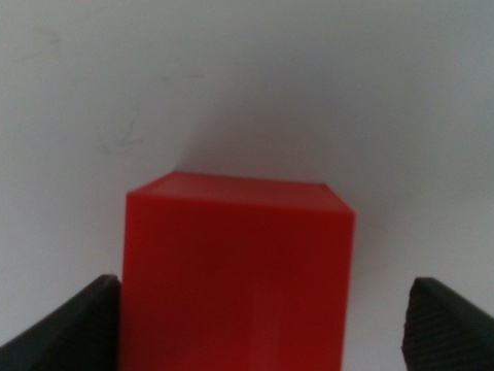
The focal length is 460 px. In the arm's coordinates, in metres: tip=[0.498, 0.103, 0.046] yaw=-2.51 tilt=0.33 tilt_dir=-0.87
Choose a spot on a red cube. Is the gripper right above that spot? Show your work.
Red cube: pixel (238, 242)
Spot straight below the gripper: (261, 313)
Gap right in the image ≈ -0.005 m
Gap up in the image ≈ 0.021 m
Image right, in the arm's axes = (cos(yaw), sin(yaw)) = (cos(-2.51), sin(-2.51)) = (-0.807, -0.590)
Image up, in the arm's axes = (-sin(yaw), cos(yaw)) = (0.590, -0.807)
Move = gap right * image right + gap up * image up = -0.005 * (-0.807, -0.590) + 0.021 * (0.590, -0.807) = (0.016, -0.014) m
Target = tip + move = (0.498, 0.103) + (0.016, -0.014) = (0.514, 0.089) m
Length of the move = sqrt(0.016^2 + (-0.014)^2) = 0.021 m
Lined up (within 0.02 m)? 0.021 >= 0.02, so no
